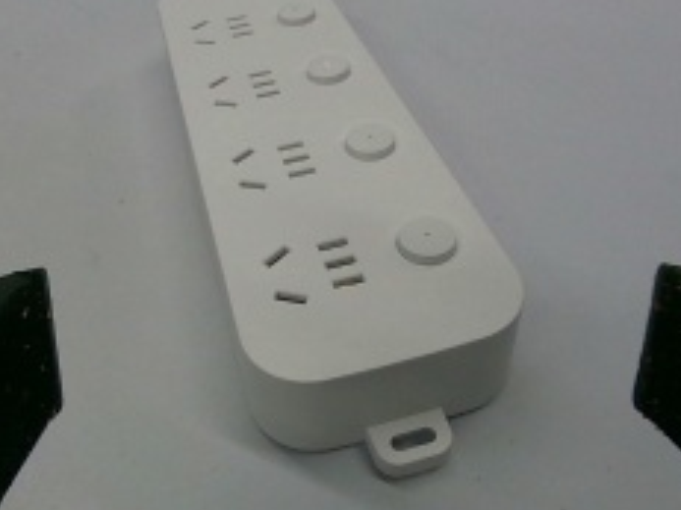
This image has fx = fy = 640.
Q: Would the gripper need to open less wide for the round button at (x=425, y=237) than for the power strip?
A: Yes.
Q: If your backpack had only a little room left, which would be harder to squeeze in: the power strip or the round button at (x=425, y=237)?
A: The power strip.
